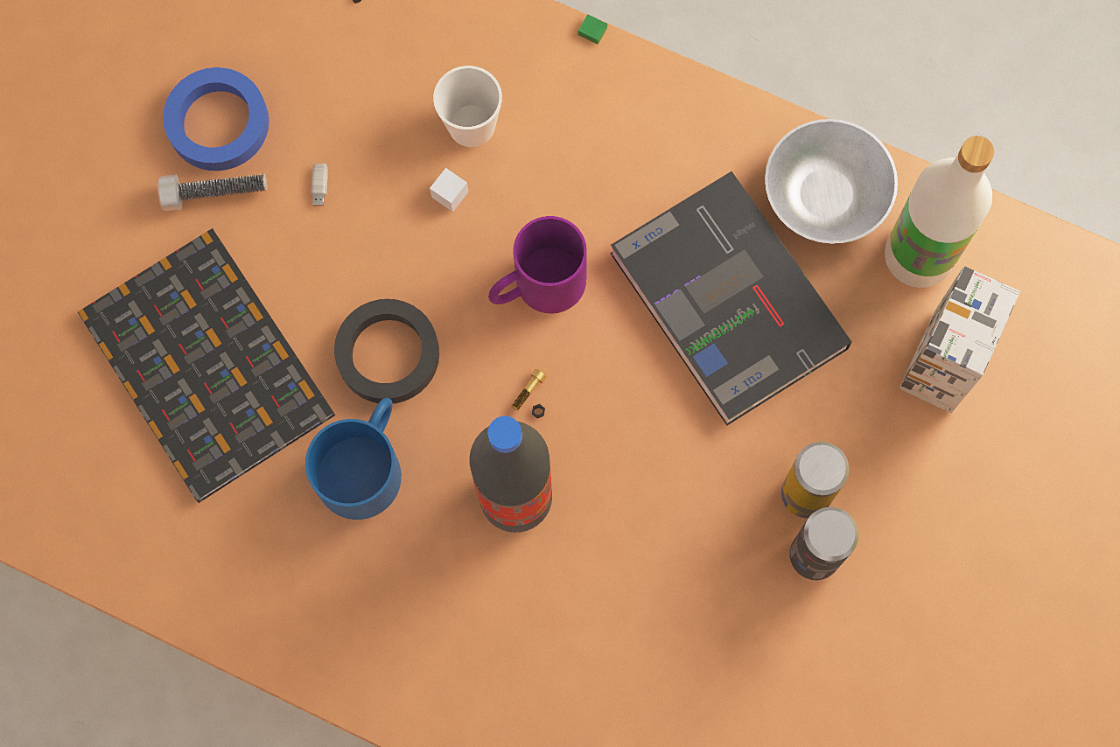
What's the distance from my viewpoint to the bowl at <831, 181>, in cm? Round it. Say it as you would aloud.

Two hundred two centimetres.

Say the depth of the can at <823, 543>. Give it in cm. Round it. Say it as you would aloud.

One hundred seventy-nine centimetres.

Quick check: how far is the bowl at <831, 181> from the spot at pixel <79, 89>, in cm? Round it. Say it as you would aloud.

Eighty-four centimetres.

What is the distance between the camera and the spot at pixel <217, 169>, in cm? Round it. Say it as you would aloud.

Two hundred three centimetres.

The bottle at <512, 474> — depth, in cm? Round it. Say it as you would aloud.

One hundred seventy-two centimetres.

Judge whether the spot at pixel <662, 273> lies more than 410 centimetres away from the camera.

No.

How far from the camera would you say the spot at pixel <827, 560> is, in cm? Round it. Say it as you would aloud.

One hundred seventy-nine centimetres.

